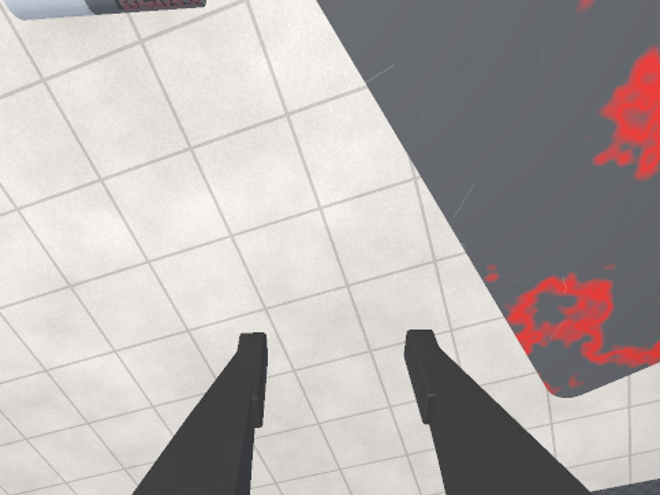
Camera-to-point (267,145) range?
The distance from the camera to point (267,145) is 0.152 m.
Do you think point (231,116) or point (36,453) is closer to the camera?
Of point (231,116) and point (36,453), nearest the camera position is point (231,116).
How far away from the viewer does point (439,326) sit?
Along the camera's viewing axis, point (439,326) is 0.188 m out.
How far is point (231,116) located from point (36,453)?
Point (231,116) and point (36,453) are 0.189 m apart.
Looking at this photo, what's the depth of point (172,28)?
Relative to the camera, point (172,28) sits at a depth of 0.135 m.
